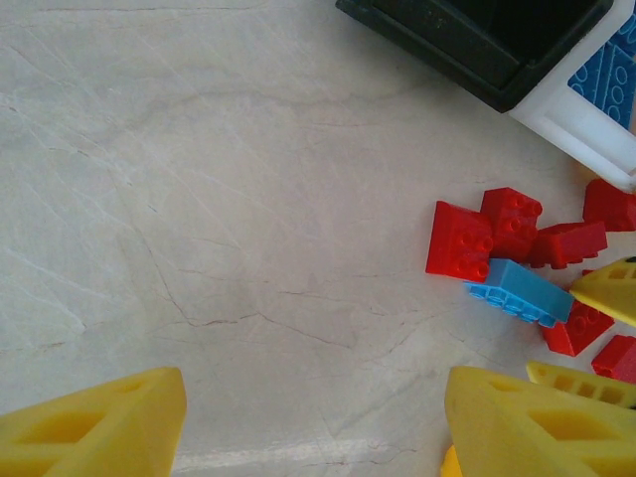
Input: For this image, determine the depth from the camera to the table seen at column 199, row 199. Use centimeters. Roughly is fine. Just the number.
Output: 20
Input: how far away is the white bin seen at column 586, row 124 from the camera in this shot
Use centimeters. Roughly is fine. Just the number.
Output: 24
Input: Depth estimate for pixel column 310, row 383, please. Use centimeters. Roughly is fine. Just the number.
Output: 22
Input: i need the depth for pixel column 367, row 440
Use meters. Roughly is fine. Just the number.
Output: 0.23
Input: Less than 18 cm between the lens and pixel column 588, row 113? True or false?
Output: false
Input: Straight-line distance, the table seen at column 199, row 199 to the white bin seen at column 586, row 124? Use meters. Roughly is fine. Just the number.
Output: 0.23
